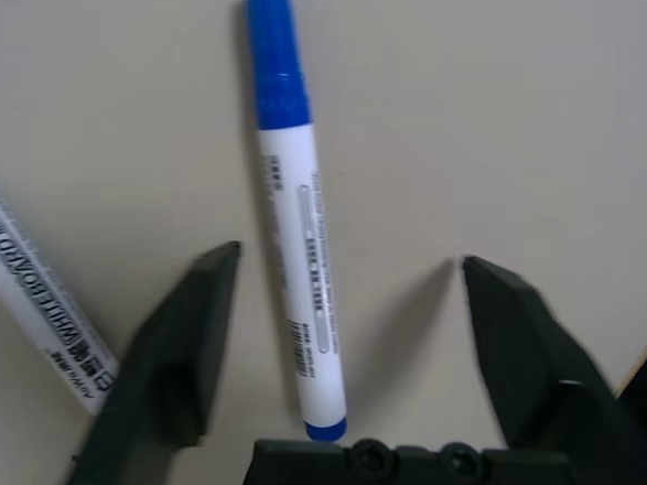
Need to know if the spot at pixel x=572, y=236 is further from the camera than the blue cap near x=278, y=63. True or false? true
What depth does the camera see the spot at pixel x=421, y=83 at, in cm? 11.6 cm
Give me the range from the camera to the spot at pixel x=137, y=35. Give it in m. 0.108 m
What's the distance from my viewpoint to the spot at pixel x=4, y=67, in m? 0.108 m
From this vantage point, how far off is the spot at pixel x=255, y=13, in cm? 10.5 cm
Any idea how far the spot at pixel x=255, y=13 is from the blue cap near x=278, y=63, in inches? 0.5 in
